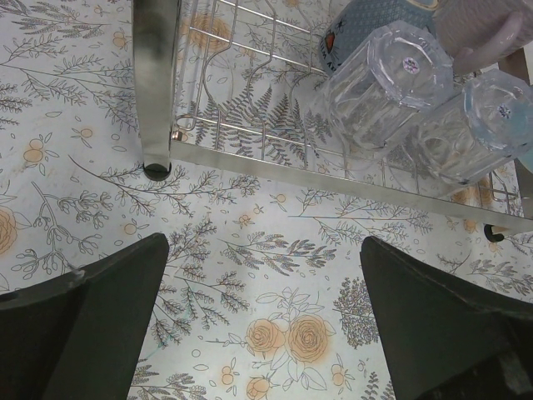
Query: how far sideways is the light blue mug near (361, 17) from the tool tip
Options: 7.8 centimetres to the right | 7.8 centimetres to the left
Result: 7.8 centimetres to the right
Query: Would moving the gripper 10 centimetres in its pointing direction leave it still before the light blue mug near (361, 17)?
Options: No | Yes
Result: Yes
